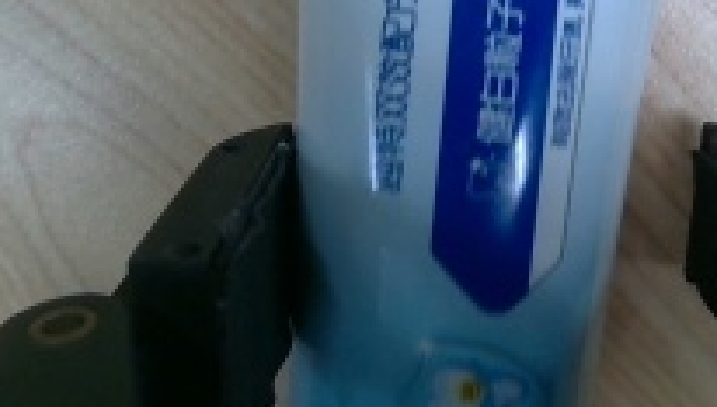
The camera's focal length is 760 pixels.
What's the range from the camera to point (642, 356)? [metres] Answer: Somewhere near 0.114 metres.
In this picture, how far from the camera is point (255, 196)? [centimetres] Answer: 7.7 centimetres, roughly.
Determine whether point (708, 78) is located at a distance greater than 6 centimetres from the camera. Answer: yes
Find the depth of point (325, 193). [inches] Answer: Depth: 3.0 inches.
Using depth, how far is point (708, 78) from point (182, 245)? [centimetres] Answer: About 7.5 centimetres, straight-line.
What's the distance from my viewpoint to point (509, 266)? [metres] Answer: 0.072 metres or so.
